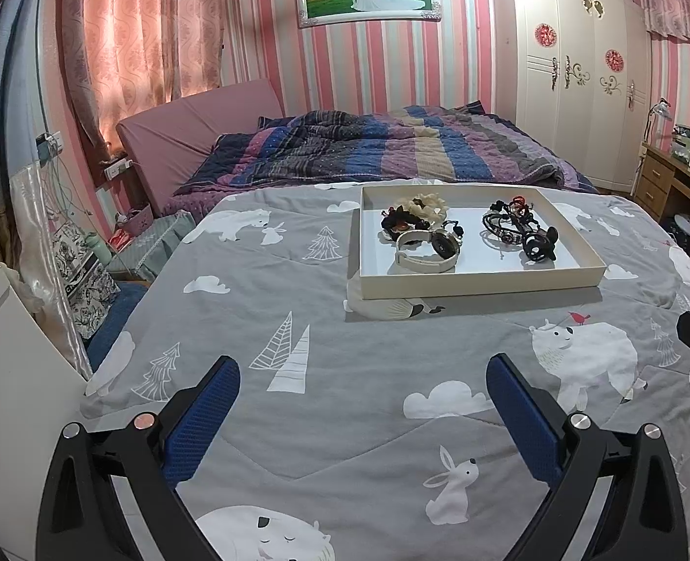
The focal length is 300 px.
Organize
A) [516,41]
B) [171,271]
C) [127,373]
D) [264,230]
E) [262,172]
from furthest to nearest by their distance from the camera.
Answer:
[516,41]
[262,172]
[264,230]
[171,271]
[127,373]

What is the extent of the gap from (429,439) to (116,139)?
1732mm

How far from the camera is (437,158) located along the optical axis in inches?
50.73

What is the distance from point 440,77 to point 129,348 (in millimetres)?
3085

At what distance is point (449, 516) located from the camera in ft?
0.513

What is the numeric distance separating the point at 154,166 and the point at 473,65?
2.800 meters

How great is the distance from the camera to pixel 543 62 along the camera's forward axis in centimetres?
154.0

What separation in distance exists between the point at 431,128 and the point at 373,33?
1.375m

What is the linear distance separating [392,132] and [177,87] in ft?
4.625

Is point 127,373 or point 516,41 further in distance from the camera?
point 516,41

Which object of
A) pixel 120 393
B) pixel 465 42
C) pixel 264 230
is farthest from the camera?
pixel 465 42

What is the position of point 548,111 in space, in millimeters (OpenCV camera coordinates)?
(1673, -1407, 1800)

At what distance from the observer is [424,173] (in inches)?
46.64

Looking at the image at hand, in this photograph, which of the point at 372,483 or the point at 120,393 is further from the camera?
the point at 120,393

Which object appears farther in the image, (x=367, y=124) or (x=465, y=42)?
(x=465, y=42)

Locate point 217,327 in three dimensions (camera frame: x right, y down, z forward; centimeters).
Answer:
(-14.5, 5.4, 32.0)

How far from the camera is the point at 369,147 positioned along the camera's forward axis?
4.956 ft

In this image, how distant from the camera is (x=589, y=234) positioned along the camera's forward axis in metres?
0.390

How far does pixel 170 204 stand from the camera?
4.434 feet

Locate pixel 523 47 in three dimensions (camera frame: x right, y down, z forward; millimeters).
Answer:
(1374, -1835, 1517)

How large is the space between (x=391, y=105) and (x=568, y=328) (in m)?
2.926

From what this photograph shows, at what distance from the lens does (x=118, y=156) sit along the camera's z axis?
3.658ft

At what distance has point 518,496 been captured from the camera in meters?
0.154
